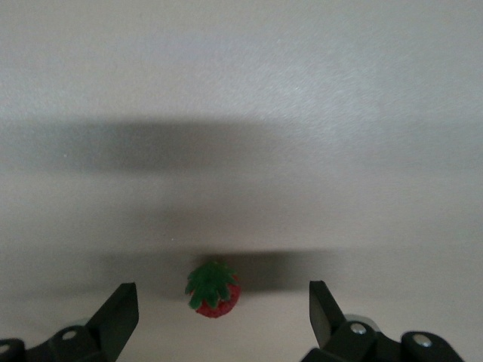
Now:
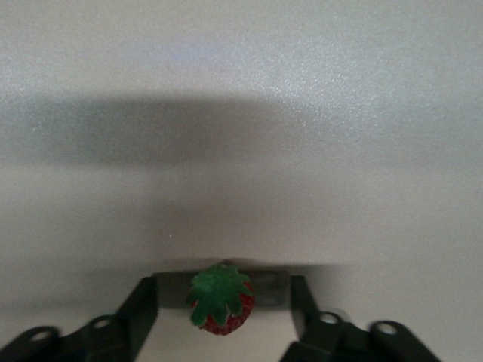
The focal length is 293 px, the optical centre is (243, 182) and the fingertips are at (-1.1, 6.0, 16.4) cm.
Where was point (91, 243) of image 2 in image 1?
[107, 238]
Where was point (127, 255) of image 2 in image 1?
[138, 247]
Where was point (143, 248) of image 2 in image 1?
[152, 241]
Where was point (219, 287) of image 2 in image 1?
[212, 278]
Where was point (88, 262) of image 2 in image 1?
[104, 254]
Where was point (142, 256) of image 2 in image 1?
[151, 247]
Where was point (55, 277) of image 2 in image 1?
[75, 268]
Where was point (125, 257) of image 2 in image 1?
[137, 249]
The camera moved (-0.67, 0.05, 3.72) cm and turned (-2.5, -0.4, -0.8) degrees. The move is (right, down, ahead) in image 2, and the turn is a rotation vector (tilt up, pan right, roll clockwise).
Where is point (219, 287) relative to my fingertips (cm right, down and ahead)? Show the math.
In image 1: (212, 278)
Lens distortion: small
Without the rotation = (212, 278) rotated by (2.5, 0.4, 0.8) degrees = (213, 264)
Disparity in y = 264 - 287 = -23 px
Pixels from centre = 264 - 182 = 82 px
Depth = (focal length · move down - pixels from centre · move ahead) / disparity = (293 · 0.05 - 82 · 3.72) / (-23) = (14.65 - 305.04) / (-23) = -290.39 / (-23) = 12.6 cm
Right of the camera = (x - centre x) · depth / focal length = (219 - 243) · 12.6 / 293 = -1.0 cm
Down from the camera = (y - centre y) · depth / focal length = (287 - 182) · 12.6 / 293 = 4.5 cm
From the fingertips = (right, down, depth) - fingertips = (-1.0, 4.5, 12.6) - (-1.1, 6.0, 16.4) = (0.1, -1.5, -3.8) cm
Between the fingers? no
